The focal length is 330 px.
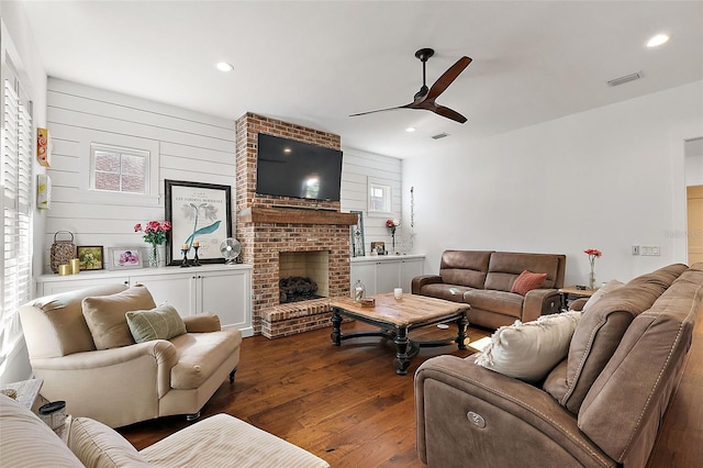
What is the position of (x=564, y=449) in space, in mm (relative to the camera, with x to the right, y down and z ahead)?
(757, 769, 1192)

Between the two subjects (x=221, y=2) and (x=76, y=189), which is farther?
(x=76, y=189)

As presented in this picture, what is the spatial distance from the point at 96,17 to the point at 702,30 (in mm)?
4450

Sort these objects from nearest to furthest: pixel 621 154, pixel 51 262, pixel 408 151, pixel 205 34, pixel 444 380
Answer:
pixel 444 380 < pixel 205 34 < pixel 51 262 < pixel 621 154 < pixel 408 151

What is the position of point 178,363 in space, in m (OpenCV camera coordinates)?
(-1.07, 0.80, 2.06)

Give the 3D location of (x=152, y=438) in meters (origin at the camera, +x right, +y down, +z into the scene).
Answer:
(-1.19, 1.22, 1.99)

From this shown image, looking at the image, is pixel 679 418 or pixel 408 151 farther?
pixel 408 151

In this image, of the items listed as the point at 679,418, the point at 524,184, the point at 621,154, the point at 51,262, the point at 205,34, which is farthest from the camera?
the point at 524,184

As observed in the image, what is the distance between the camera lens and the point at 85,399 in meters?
1.99

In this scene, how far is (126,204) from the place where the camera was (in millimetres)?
3611

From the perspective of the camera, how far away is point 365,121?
174 inches

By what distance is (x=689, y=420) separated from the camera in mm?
2076

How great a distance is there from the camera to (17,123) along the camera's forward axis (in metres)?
2.26

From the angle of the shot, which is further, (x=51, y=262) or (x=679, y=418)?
(x=51, y=262)

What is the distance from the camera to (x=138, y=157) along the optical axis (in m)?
3.71

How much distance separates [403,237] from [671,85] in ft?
13.5

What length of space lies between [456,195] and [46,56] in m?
5.24

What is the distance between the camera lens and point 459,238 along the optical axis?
558 cm

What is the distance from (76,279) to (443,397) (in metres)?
3.22

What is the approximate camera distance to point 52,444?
62 cm

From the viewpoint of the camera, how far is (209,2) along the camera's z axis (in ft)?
7.28

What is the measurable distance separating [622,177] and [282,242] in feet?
13.6

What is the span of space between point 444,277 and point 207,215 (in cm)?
357
